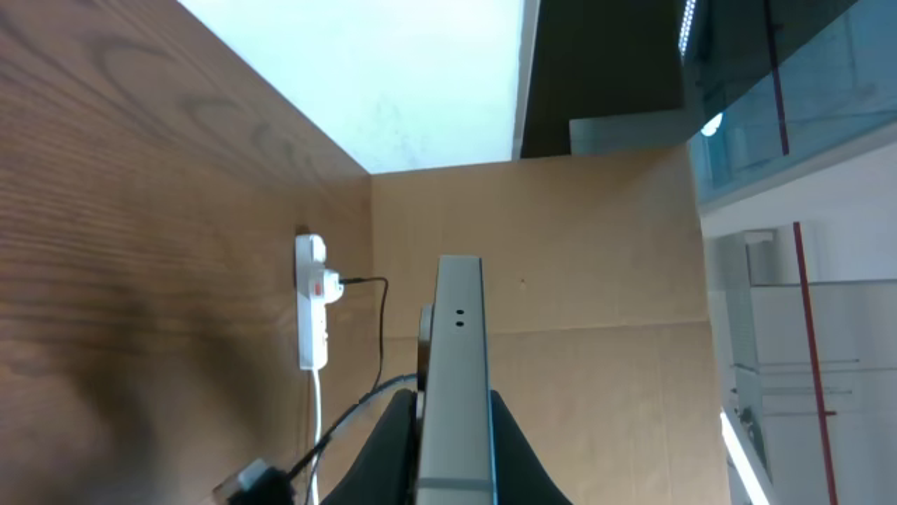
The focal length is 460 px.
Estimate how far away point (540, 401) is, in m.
1.033
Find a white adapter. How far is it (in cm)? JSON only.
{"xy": [318, 288], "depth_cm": 69.6}
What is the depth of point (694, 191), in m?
1.038
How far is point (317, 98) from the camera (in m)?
0.739
